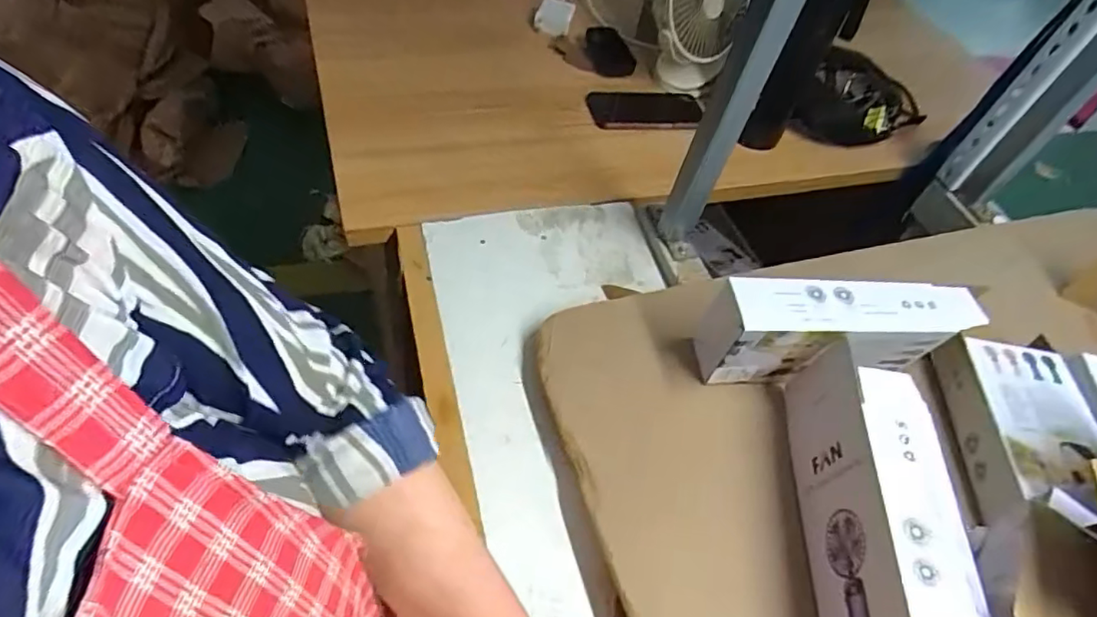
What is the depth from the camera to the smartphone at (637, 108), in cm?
79.3
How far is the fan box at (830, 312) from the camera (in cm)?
51.7
